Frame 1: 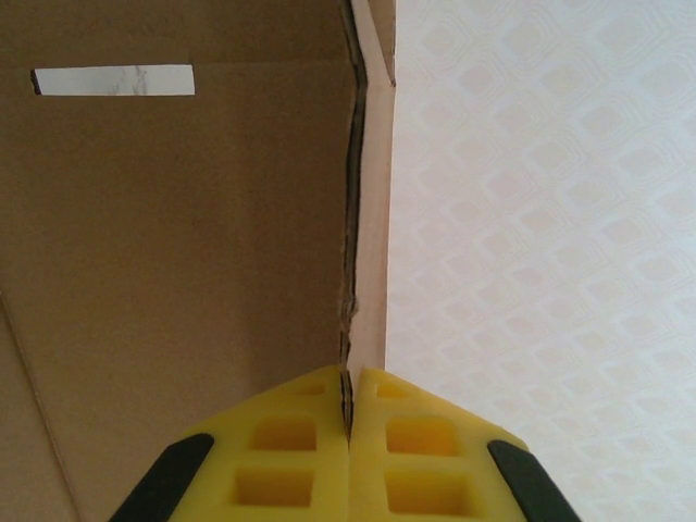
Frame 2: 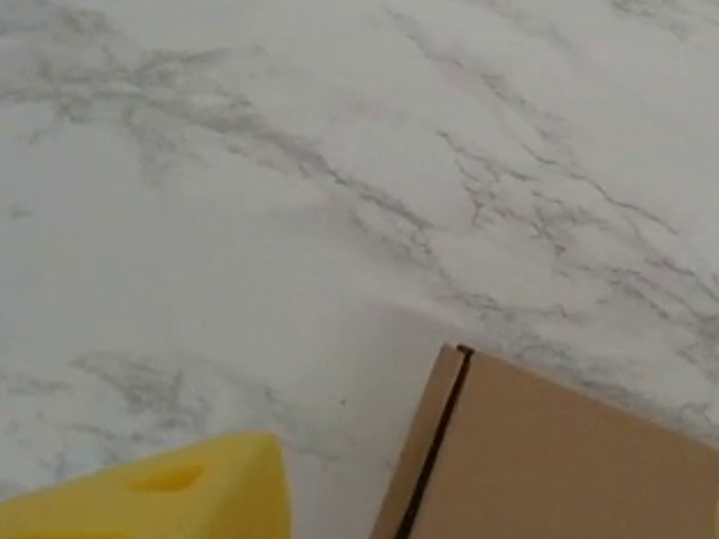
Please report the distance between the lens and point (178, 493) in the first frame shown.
Approximately 52 mm

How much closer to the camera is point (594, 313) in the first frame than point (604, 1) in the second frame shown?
65 mm

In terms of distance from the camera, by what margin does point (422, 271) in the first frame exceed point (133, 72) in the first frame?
Approximately 293 mm

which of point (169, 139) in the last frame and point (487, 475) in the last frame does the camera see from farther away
Point (169, 139) in the last frame

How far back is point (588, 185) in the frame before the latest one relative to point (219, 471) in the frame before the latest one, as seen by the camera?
Approximately 321 mm

